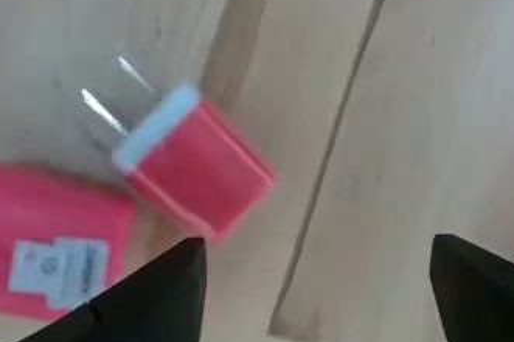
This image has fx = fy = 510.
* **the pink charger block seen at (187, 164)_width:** 3.7 centimeters.
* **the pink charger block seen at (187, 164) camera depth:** 13.4 centimeters.
